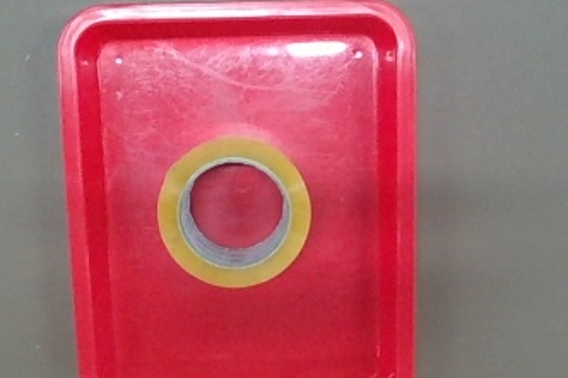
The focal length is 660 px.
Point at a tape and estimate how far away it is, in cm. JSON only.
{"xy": [219, 265], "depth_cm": 48.7}
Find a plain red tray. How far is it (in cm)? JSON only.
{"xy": [307, 79], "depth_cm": 51.8}
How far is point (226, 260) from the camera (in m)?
0.50
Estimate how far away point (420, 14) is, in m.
0.51
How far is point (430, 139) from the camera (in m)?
0.53
